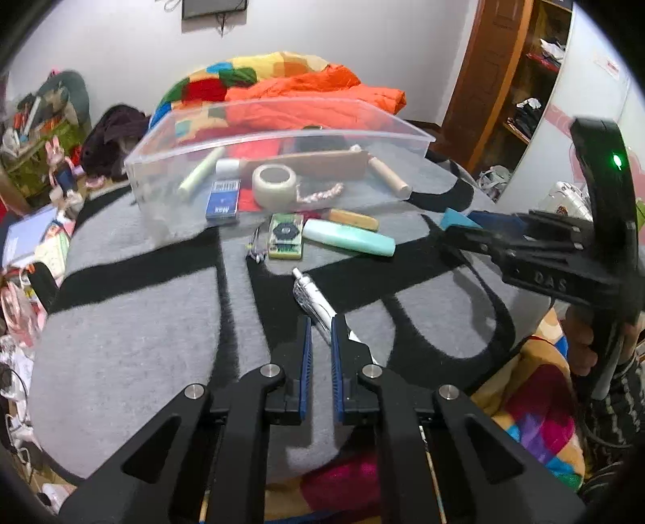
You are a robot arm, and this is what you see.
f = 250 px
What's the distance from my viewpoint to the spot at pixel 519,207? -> ~41.8 inches
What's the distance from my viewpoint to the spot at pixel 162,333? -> ~5.1 inches
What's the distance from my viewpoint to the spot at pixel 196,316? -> ~5.5 inches
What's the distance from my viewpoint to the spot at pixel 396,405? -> ~2.4 inches
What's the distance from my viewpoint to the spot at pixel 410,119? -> ~80.3 inches
